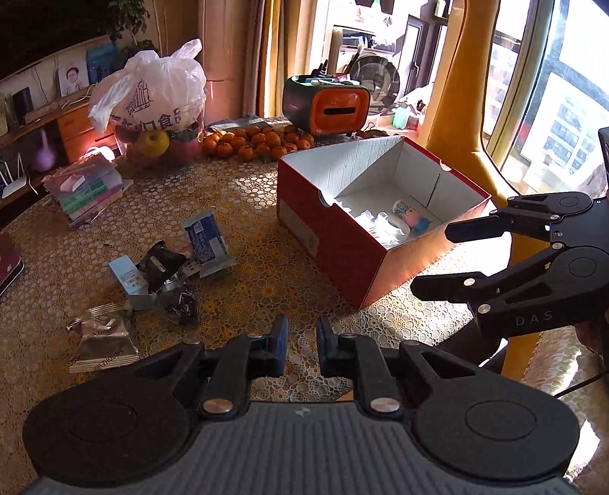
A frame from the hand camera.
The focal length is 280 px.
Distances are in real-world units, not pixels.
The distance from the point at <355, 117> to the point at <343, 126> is 5 centimeters.
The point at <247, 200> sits 48 centimeters from the camera.
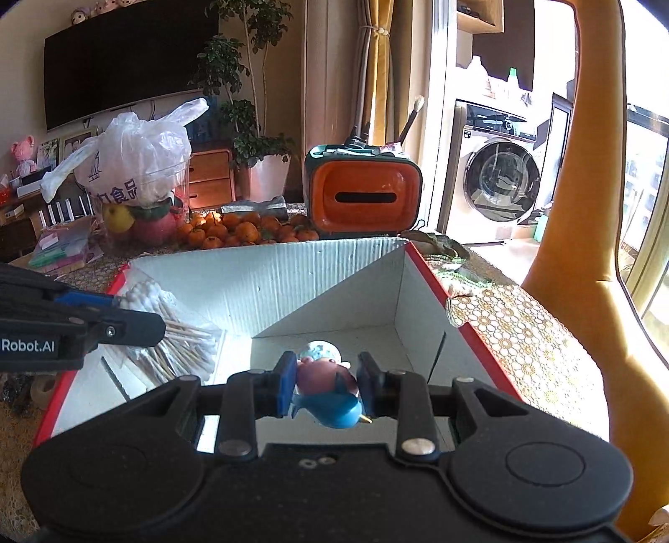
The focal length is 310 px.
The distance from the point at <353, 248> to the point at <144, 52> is 189 centimeters.
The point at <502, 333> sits 34 centimeters from the camera.
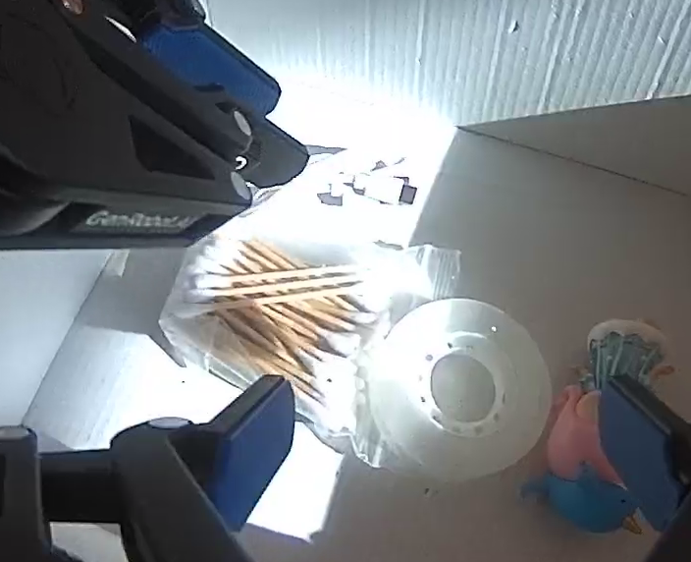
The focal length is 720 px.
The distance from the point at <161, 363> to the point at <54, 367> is 4 centimeters.
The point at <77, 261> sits 26 centimeters from the camera.
